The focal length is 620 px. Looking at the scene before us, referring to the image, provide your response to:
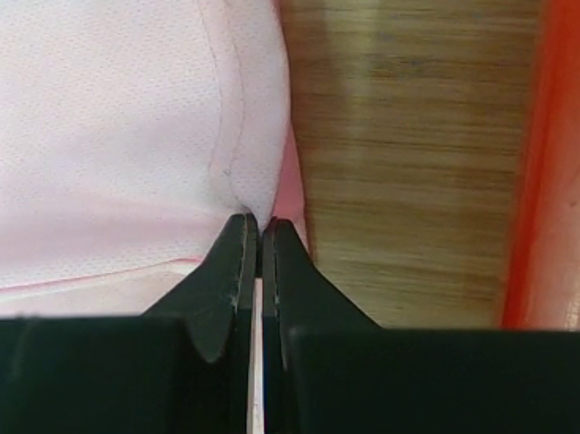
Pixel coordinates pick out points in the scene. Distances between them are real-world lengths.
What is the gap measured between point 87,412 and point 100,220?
15.2cm

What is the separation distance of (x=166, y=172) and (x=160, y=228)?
0.054 feet

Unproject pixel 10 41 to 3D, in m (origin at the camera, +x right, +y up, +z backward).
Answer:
(-0.078, 0.049, -0.165)

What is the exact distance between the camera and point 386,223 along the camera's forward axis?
16.8 cm

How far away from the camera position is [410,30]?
15.4 cm

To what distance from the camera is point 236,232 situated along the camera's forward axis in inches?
5.11

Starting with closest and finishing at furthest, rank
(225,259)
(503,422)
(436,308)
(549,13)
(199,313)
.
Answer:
(503,422) < (199,313) < (225,259) < (549,13) < (436,308)

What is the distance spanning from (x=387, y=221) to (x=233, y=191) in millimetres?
42

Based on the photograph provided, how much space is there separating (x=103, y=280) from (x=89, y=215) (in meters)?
0.020

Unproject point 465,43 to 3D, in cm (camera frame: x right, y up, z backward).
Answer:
(4.4, 4.4, -15.3)

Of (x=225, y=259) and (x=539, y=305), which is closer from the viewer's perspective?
(x=225, y=259)

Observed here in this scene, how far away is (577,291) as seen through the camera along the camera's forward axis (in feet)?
0.524

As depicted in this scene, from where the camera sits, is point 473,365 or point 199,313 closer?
point 473,365

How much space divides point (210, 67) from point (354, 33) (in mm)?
38

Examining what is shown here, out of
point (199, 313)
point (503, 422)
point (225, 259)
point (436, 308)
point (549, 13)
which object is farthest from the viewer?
point (436, 308)

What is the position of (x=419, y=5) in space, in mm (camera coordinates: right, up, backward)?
(33, 53, -152)

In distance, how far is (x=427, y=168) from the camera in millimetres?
162

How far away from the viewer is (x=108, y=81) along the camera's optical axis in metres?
0.165

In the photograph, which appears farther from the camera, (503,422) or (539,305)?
(539,305)

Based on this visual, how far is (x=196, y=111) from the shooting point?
164mm

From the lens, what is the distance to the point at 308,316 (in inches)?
3.44

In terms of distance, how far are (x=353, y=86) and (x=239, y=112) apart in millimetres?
31

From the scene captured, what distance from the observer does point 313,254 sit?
0.568 ft
